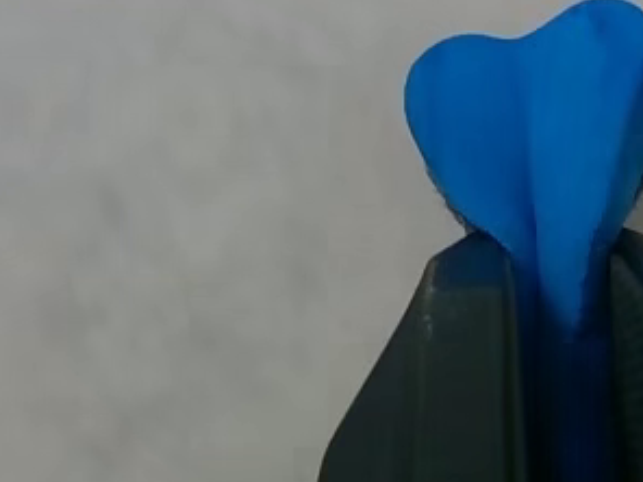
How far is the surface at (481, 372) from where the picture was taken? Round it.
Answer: Around 0.07 m
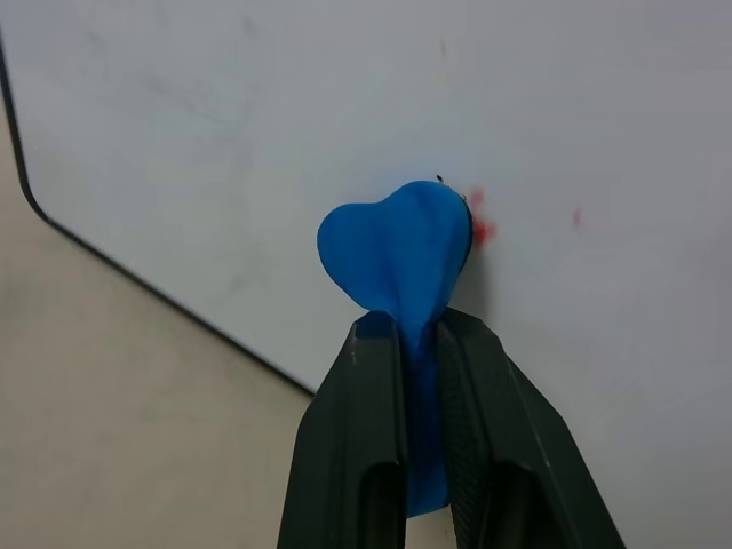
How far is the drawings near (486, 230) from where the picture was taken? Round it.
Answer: Around 0.11 m
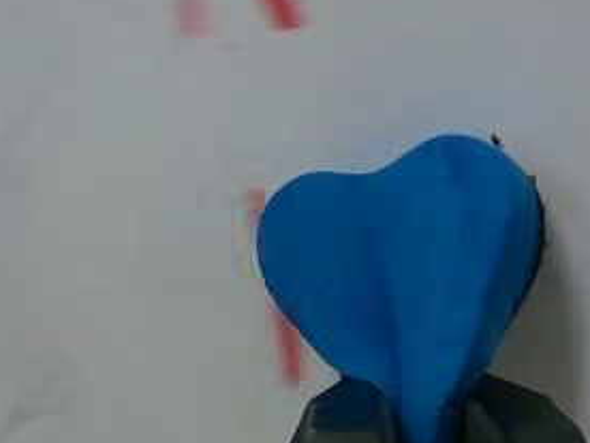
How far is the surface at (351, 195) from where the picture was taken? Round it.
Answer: Around 0.10 m
